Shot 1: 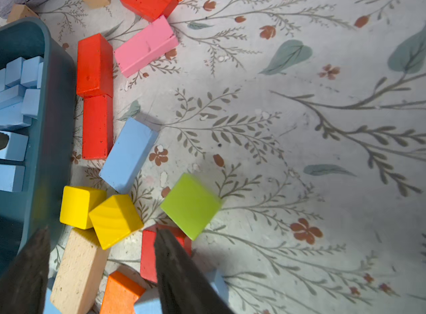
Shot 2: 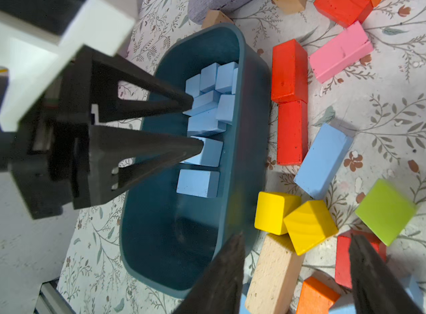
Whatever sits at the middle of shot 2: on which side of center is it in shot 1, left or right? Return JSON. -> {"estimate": "left"}
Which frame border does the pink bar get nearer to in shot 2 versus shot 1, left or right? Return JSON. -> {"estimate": "right"}
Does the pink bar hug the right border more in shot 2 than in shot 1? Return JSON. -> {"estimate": "yes"}
